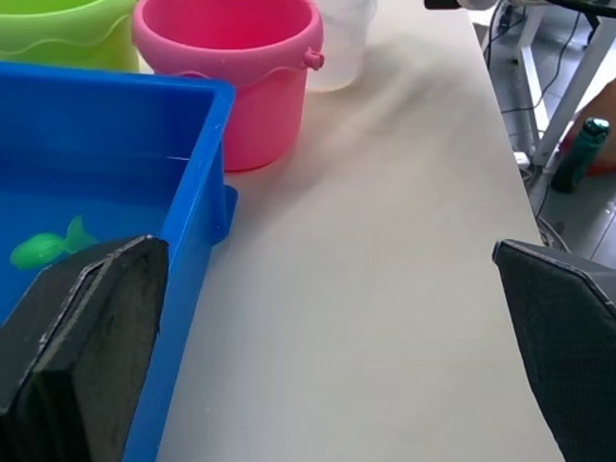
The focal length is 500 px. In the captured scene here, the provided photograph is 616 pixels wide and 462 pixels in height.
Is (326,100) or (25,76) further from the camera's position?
(326,100)

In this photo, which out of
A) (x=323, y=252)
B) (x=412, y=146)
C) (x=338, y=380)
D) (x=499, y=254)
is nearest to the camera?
(x=499, y=254)

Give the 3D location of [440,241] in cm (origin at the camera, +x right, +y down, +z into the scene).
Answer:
(8.1, 0.6, 30.4)

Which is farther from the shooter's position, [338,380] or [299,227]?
[299,227]

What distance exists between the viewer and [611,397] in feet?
0.206

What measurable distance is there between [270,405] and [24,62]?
9.31 inches

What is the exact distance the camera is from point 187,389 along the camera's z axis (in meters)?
0.226

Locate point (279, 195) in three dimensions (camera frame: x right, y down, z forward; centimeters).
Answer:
(-1.9, -2.3, 32.2)

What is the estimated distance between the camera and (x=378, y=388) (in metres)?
0.232

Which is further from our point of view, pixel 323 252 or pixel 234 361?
pixel 323 252

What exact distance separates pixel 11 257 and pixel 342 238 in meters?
0.177

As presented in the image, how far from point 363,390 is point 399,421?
2.1cm

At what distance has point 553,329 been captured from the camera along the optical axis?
7.6 centimetres

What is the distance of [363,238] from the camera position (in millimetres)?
301

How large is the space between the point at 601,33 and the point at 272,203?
1255mm

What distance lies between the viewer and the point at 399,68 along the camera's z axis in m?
0.448

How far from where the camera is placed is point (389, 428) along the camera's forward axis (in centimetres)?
21.9

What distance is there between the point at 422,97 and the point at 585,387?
37.9cm

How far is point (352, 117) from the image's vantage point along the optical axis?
390 millimetres

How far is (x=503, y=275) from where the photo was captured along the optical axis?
0.305ft

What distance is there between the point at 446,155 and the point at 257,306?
0.191 metres

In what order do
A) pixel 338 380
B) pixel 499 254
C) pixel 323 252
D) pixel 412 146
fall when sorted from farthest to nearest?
1. pixel 412 146
2. pixel 323 252
3. pixel 338 380
4. pixel 499 254

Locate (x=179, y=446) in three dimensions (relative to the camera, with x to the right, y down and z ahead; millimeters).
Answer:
(-54, 90, 208)
